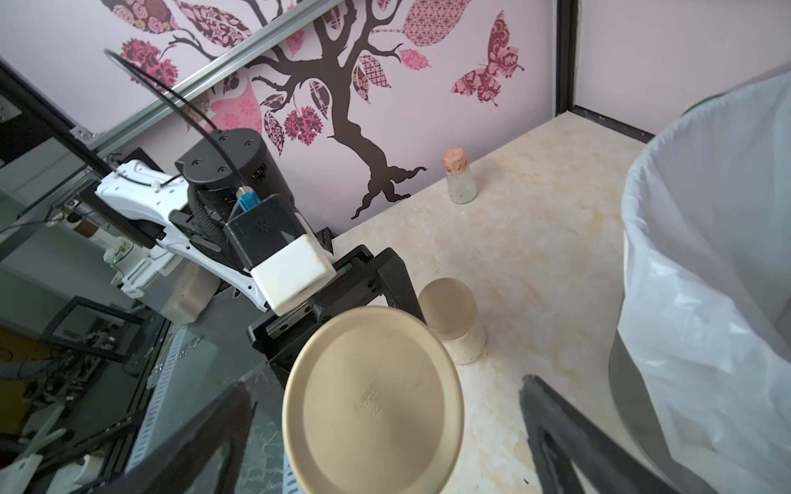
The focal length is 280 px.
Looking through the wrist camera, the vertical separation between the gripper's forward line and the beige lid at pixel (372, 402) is 1 inch down.
